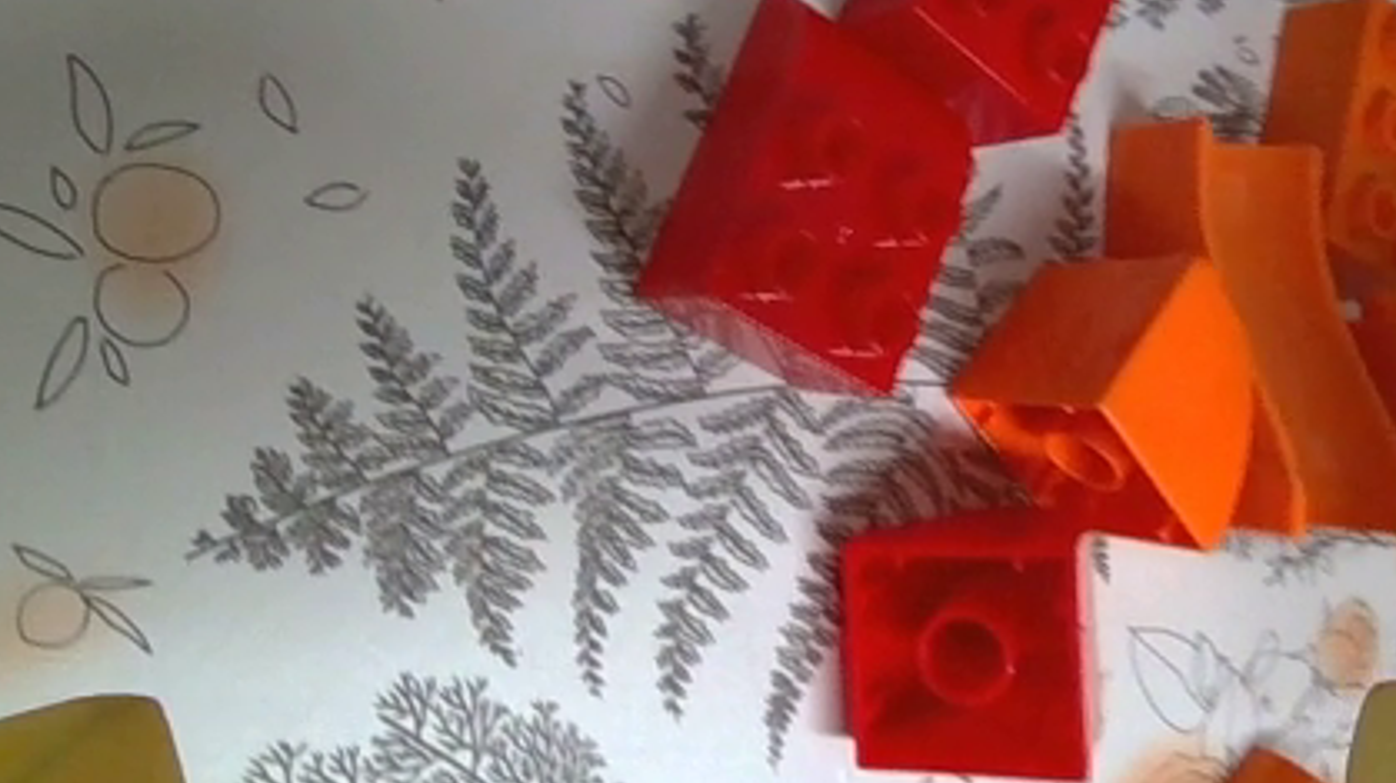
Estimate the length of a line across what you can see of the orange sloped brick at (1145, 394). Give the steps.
True span ≈ 4.1 cm
Opposite edges: (963, 372), (1250, 408)
Apparent span = √((1250 − 963)² + (408 − 372)²) = 289 px
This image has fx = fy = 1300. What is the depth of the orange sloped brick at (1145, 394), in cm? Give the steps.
Distance from the camera = focal length × true span / apparent span = 1300 × 4.1 / 289 = 18.4 cm
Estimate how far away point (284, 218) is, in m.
0.148
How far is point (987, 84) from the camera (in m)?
0.182
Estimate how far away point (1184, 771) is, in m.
0.224
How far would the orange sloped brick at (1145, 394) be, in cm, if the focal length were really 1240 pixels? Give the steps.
Distance from the camera = focal length × true span / apparent span = 1240 × 4.1 / 289 = 17.6 cm
